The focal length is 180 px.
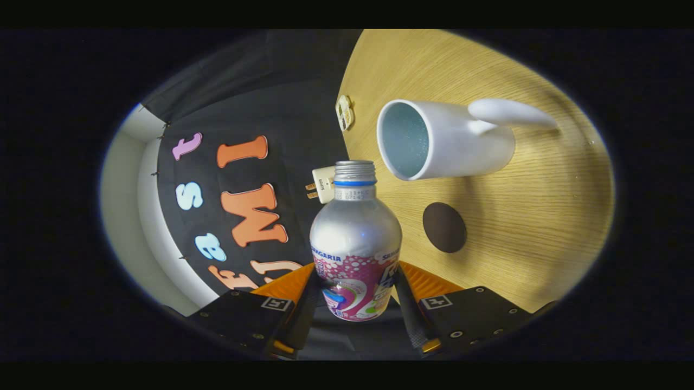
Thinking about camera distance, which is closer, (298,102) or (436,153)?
(436,153)

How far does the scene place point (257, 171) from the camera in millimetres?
639

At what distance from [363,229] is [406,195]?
17.7 cm

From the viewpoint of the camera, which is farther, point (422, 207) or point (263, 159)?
point (263, 159)

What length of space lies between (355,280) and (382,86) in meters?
0.293

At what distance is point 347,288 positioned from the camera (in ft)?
0.346

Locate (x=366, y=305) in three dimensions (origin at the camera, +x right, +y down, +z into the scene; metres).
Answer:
(0.012, 0.089, 0.112)

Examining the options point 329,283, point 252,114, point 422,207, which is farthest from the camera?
point 252,114

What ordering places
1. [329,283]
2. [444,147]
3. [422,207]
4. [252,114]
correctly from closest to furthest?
[444,147]
[329,283]
[422,207]
[252,114]

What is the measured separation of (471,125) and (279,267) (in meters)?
0.897

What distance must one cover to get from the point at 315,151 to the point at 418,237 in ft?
1.856

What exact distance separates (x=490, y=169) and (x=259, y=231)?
798 millimetres

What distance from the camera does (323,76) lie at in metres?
0.548

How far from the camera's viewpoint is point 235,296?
0.227ft

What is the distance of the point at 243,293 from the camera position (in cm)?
7.4

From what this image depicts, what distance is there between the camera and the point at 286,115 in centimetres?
59.6

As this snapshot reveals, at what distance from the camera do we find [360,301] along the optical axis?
10.9cm

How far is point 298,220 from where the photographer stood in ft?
2.374

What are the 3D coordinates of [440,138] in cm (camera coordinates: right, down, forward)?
(4.3, -3.5, 7.2)

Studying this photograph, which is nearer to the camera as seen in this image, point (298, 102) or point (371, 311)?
point (371, 311)

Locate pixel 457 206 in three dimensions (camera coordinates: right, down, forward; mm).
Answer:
(108, 4, 156)

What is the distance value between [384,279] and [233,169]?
2.454 ft

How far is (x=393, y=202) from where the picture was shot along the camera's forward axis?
303mm
